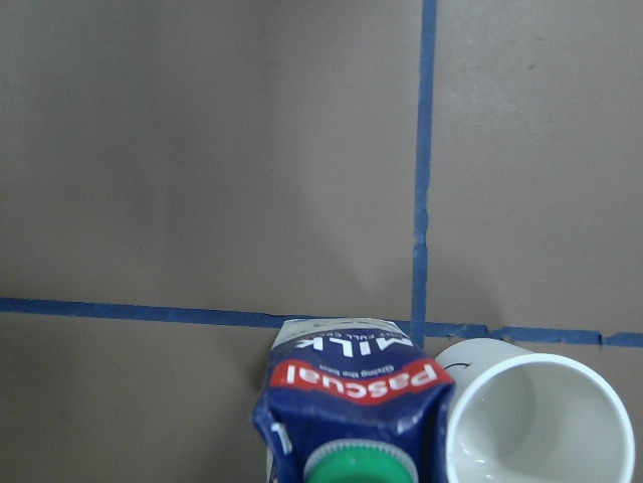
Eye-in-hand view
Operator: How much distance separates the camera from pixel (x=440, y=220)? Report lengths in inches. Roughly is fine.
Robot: 14 inches
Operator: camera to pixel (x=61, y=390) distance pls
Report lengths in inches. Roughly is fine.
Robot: 13 inches
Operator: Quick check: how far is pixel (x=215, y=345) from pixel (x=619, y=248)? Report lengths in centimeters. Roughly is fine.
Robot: 31 centimeters
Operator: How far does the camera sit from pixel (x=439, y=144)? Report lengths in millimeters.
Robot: 351 millimeters
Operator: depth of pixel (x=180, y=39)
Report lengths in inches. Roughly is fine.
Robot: 14 inches
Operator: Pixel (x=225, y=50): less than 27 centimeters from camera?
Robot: nope
